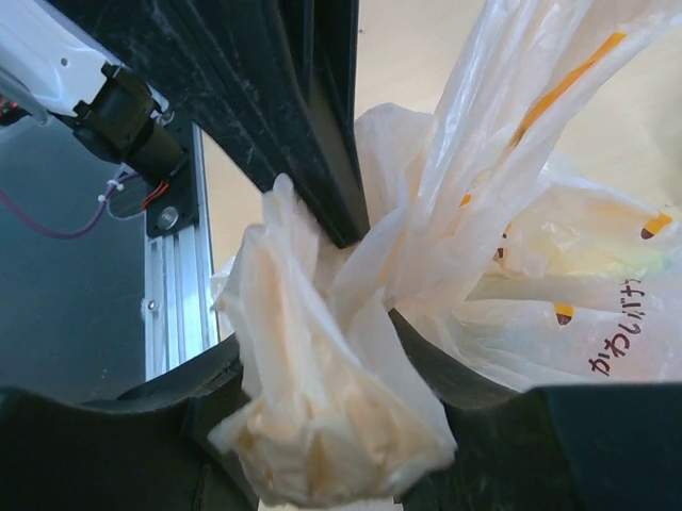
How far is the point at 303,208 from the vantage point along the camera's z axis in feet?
0.32

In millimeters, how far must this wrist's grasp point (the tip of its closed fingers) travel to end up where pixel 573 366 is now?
118

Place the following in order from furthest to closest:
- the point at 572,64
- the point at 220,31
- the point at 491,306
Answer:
the point at 491,306 → the point at 572,64 → the point at 220,31

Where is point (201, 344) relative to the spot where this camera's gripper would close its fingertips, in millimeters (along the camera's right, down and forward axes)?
(-135, 66, 270)

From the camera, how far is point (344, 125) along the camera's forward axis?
10.3 cm

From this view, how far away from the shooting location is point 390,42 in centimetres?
48.3

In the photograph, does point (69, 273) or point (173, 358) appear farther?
point (69, 273)

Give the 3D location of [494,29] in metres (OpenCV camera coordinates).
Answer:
(0.050, -0.076, 0.138)

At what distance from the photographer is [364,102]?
462 mm

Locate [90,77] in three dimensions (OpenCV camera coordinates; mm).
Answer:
(-235, -168, 386)

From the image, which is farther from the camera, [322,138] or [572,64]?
[572,64]

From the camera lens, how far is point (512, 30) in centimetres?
13.8

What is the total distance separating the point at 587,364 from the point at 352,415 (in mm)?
157

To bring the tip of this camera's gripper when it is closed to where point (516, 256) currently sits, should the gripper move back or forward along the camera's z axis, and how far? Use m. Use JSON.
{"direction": "forward", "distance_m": 0.094}

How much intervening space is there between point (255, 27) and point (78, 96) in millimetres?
406

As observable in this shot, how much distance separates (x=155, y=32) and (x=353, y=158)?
0.05 meters

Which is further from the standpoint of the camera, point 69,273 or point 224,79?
point 69,273

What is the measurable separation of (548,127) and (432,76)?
317 mm

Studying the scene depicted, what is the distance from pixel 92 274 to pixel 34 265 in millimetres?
119

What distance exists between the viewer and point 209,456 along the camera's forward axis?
0.07 metres

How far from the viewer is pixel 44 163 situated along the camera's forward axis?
657 millimetres

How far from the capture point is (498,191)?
0.559ft

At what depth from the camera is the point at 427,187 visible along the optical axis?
14.1cm

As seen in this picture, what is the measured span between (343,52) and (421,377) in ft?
0.26

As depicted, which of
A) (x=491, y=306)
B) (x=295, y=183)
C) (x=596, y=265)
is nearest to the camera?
(x=295, y=183)

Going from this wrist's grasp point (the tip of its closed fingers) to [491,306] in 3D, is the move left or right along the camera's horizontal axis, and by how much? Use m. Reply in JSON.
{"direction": "right", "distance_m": 0.075}

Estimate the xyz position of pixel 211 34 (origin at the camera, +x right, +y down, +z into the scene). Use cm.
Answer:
(-2.2, -3.7, 6.9)
